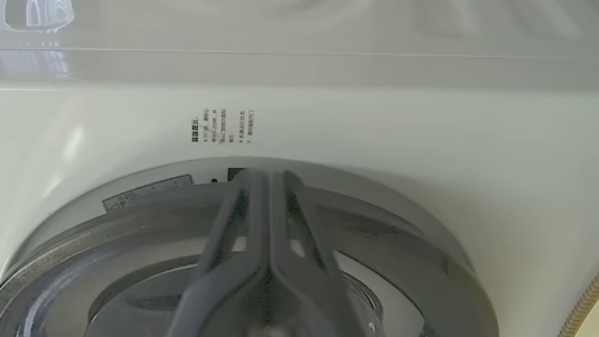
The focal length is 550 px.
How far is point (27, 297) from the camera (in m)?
0.412
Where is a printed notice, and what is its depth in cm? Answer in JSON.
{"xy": [224, 125], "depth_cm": 39.1}
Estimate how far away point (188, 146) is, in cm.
40.1
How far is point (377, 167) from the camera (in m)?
0.413
